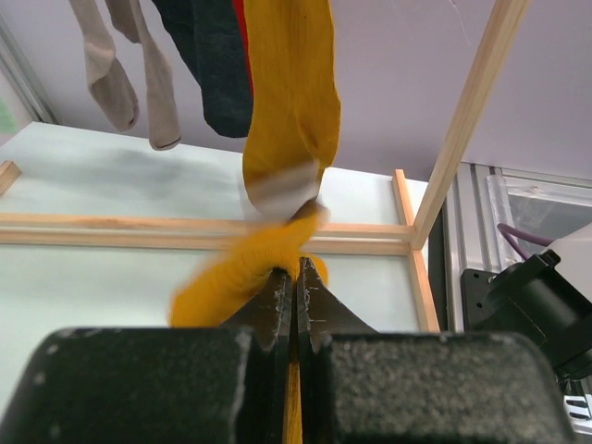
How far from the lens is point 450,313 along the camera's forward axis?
0.41m

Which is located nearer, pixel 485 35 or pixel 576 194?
pixel 485 35

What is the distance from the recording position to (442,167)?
1.129ft

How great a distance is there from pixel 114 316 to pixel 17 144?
39.2cm

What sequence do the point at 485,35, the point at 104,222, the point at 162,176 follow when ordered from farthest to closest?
the point at 162,176, the point at 104,222, the point at 485,35

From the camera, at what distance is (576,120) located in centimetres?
48.8

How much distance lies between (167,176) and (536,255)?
475 mm

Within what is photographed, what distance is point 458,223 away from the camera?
19.42 inches

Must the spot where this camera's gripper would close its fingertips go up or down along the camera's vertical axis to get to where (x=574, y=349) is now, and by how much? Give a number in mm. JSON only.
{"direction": "down", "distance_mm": 74}

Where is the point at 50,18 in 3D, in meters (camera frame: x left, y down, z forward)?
(0.361, -0.293, 0.536)

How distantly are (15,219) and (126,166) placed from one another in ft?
0.55

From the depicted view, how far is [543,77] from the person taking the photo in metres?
0.45

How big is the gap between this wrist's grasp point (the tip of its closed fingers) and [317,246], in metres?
0.30

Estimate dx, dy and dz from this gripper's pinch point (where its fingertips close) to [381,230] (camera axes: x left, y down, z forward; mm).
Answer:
(-103, -4, 278)

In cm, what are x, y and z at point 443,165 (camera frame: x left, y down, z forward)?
(-14.0, -5.1, 34.4)

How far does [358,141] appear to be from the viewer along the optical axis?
576 mm

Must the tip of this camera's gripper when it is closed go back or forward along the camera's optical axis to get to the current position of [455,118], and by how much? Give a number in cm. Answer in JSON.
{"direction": "forward", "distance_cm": 16.5}

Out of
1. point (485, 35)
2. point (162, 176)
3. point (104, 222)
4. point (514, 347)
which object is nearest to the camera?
point (514, 347)

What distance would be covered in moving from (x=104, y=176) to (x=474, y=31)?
0.54 m

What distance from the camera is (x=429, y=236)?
0.49 m

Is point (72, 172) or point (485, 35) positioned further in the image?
point (72, 172)

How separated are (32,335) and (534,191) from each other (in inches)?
26.33

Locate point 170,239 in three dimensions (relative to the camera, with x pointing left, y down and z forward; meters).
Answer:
(0.155, 0.025, 0.447)

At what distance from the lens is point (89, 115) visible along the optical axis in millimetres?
657

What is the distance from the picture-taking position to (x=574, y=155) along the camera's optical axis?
1.721 feet

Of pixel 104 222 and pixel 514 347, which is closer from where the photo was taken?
pixel 514 347

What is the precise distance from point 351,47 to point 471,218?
0.923ft
